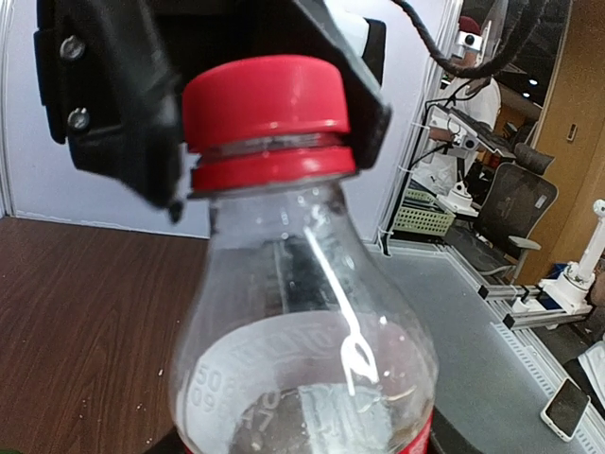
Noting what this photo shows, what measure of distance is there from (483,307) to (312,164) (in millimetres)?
758

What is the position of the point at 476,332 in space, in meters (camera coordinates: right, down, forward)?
(0.345, 0.198, 0.578)

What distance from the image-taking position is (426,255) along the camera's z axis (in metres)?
0.848

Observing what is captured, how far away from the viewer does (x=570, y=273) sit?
0.703 metres

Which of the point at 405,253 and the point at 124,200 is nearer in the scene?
the point at 124,200

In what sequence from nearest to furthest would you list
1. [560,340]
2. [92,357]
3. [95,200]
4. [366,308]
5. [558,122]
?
[366,308], [92,357], [95,200], [560,340], [558,122]

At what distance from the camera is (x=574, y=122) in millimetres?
1847

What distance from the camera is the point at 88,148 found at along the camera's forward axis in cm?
7.5

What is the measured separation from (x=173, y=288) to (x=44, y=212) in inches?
18.54

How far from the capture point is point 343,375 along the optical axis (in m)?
0.048

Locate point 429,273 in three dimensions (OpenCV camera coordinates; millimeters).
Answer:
(300, 93, 761)

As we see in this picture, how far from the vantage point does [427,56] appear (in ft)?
2.022

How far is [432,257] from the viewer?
0.843 m

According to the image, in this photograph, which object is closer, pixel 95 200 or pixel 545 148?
pixel 95 200

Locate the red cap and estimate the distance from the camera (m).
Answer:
(267, 105), 0.051 m

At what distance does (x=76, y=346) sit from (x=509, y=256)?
7.086ft

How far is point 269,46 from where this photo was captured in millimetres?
87

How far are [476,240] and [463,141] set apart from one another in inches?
57.33
